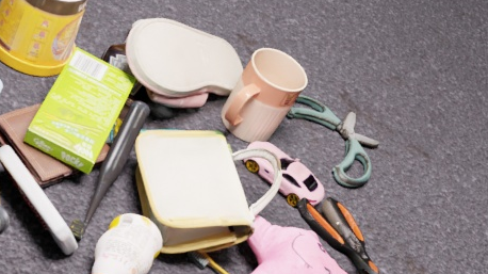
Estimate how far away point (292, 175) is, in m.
1.282
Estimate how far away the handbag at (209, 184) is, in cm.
116.4
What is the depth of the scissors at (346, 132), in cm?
141.6
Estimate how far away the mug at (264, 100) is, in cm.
132.0
